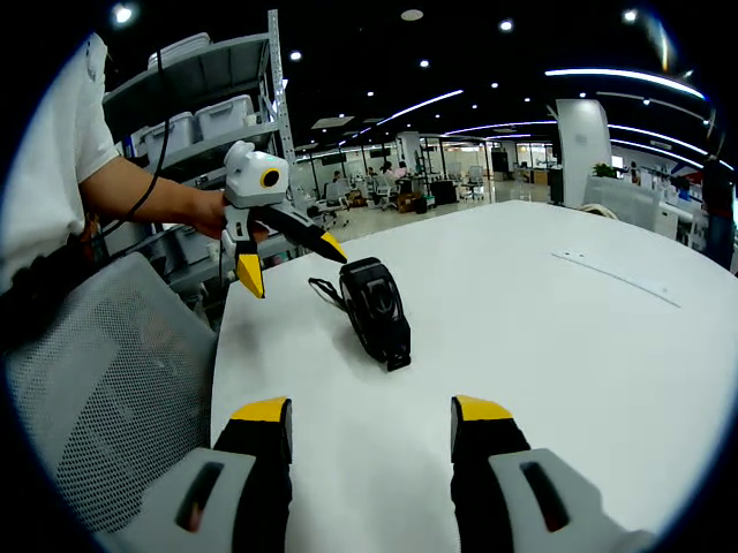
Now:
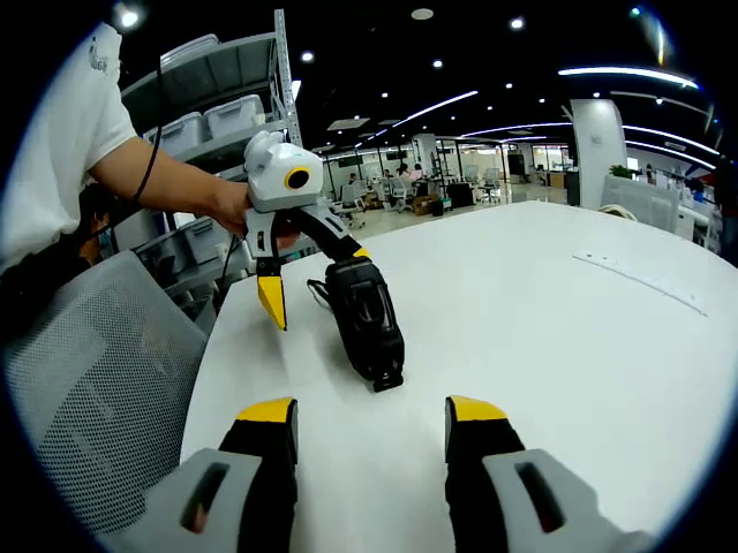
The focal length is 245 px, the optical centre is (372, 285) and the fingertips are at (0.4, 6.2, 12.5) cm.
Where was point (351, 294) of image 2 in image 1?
[367, 290]
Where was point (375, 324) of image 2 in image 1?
[387, 313]
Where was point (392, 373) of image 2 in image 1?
[402, 355]
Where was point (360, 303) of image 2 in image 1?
[375, 297]
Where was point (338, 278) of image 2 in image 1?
[354, 277]
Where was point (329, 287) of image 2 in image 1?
[345, 284]
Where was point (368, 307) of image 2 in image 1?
[382, 299]
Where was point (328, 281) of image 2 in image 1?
[343, 280]
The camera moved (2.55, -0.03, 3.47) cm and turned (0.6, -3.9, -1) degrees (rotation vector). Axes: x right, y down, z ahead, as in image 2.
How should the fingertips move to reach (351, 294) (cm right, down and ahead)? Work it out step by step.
In image 1: (367, 290)
Lens distortion: small
Without the rotation = (367, 290) rotated by (-0.6, 3.9, 1) degrees = (384, 293)
Parallax in x = 384 − 351 = 33 px
Pixels from centre = 384 − 372 = 12 px
Depth = (focal length × move right − pixels from centre × move ahead) ÷ parallax = (245 × 2.55 − 12 × 3.47) ÷ 33 = (624.75 − 41.64) ÷ 33 = 583.11 ÷ 33 = 17.7 cm
Right of the camera = (x − centre x) × depth ÷ focal length = (351 − 372) × 17.7 ÷ 245 = -1.5 cm
Down from the camera = (y − centre y) × depth ÷ focal length = (294 − 285) × 17.7 ÷ 245 = 0.7 cm
From the fingertips = (right, down, depth) − fingertips = (-1.5, 0.7, 17.7) − (0.4, 6.2, 12.5) = (-1.9, -5.5, 5.2) cm
Between the fingers? no
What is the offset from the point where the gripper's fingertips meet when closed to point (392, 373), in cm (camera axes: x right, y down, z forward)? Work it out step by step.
In image 1: (402, 355)
Lens distortion: small
Without the rotation = (402, 355) rotated by (-0.6, 3.9, 1) degrees = (418, 359)
Parallax in x = 418 − 392 = 26 px
Pixels from centre = 418 − 372 = 46 px
Depth = (focal length × move right − pixels from centre × move ahead) ÷ parallax = (245 × 2.55 − 46 × 3.47) ÷ 26 = (624.75 − 159.62) ÷ 26 = 465.13 ÷ 26 = 17.9 cm
Right of the camera ≈ 1.5 cm
Down from the camera ≈ 6.8 cm
From the fingertips = (right, down, depth) − fingertips = (1.5, 6.8, 17.9) − (0.4, 6.2, 12.5) = (1.1, 0.6, 5.4) cm
Between the fingers? no
